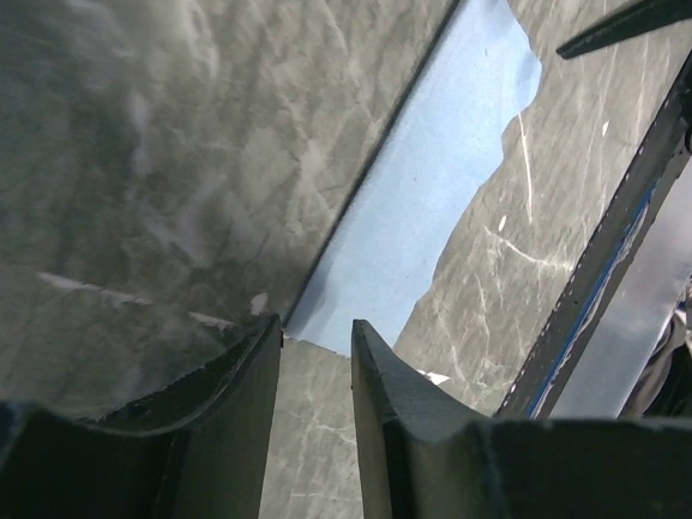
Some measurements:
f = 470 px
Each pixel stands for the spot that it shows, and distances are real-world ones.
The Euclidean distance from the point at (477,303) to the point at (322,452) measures 11.3 cm.
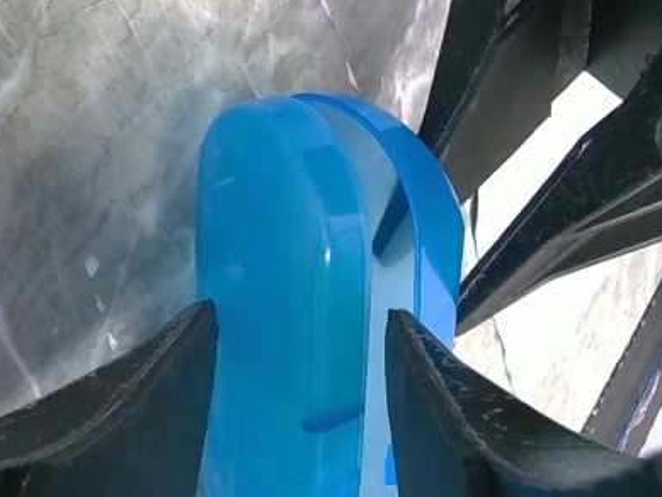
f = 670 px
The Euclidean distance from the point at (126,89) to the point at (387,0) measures 9.9 cm.
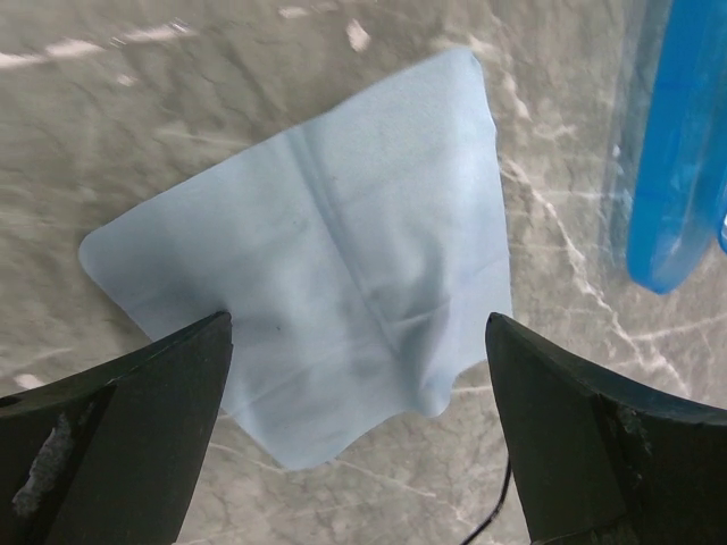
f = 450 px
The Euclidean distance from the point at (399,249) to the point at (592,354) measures 15.7 cm.
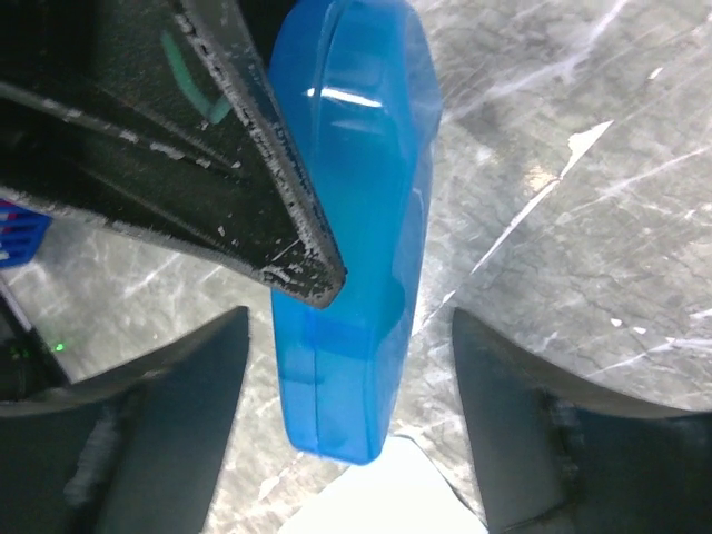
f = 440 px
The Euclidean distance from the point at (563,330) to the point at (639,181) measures 8.1 cm.
